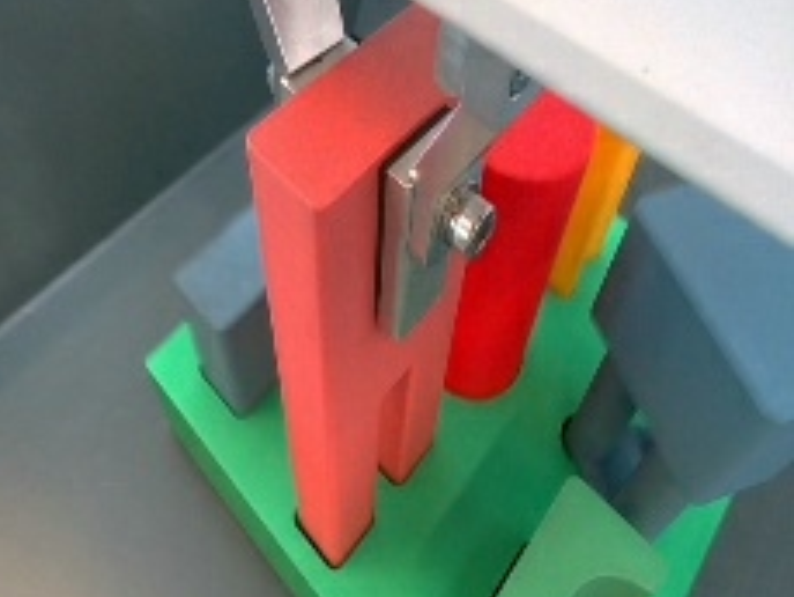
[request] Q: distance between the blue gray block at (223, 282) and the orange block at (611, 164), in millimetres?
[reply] I get 167 millimeters.
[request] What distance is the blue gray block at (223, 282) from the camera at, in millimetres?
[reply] About 221 millimeters.
